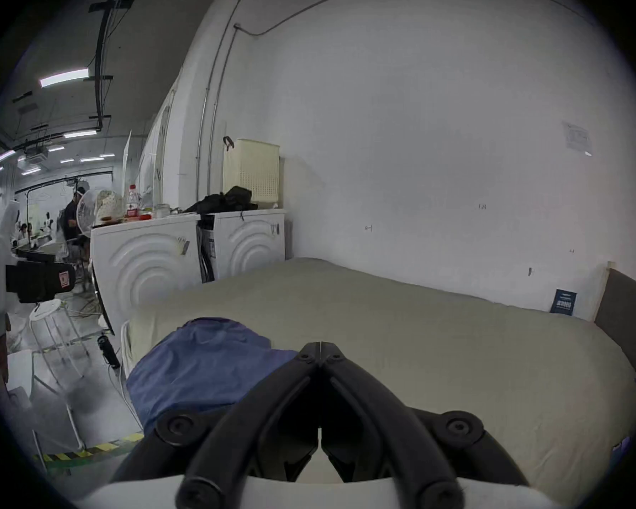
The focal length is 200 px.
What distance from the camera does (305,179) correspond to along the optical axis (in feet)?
4.607

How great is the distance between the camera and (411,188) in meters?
0.984

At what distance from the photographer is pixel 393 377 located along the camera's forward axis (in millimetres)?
394

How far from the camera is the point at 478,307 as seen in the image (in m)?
0.703

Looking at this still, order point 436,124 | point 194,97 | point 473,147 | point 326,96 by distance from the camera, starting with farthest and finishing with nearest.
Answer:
point 194,97 → point 326,96 → point 436,124 → point 473,147

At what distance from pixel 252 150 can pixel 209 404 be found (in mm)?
1389

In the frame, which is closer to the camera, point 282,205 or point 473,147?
point 473,147

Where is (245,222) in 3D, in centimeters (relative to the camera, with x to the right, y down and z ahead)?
(-42.7, -18.8, 114.1)

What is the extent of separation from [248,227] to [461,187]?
3.957ft

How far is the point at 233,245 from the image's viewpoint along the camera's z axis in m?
1.095

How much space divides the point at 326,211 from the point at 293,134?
0.688 metres

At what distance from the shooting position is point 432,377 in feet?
1.234

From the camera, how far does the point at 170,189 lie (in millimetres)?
1619

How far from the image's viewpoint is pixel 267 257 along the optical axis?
1334mm

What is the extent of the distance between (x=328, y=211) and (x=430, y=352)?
1062 millimetres

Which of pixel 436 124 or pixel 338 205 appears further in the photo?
pixel 338 205

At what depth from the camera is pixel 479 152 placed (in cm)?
72.0

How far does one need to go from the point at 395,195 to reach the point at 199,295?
1098 millimetres

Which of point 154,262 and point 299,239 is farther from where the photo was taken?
point 299,239

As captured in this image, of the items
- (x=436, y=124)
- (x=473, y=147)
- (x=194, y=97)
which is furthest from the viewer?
(x=194, y=97)

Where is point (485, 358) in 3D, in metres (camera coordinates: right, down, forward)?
(0.479, 0.299, 0.395)

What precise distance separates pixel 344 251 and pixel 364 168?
53.4cm

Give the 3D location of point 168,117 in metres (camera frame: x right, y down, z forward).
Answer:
(-1.947, -1.773, 1.747)
